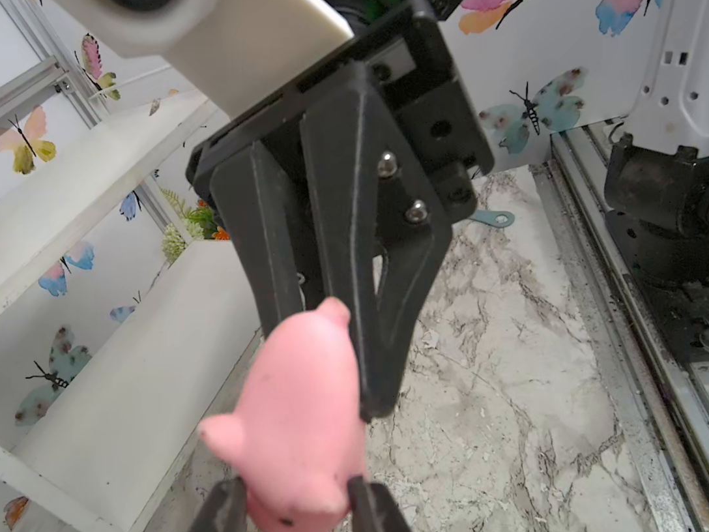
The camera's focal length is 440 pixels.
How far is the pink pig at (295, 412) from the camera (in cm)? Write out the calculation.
Real span ≈ 2.9 cm
Edge pixels: (248, 375), (365, 467)
Span in pixels = √((365 − 248)² + (467 − 375)²) = 149 px
Depth = focal length × real span ÷ span in pixels = 440 × 2.9 ÷ 149 = 8.6 cm
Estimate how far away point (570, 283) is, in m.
0.496
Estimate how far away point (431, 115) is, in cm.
12.7
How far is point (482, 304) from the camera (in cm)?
52.2
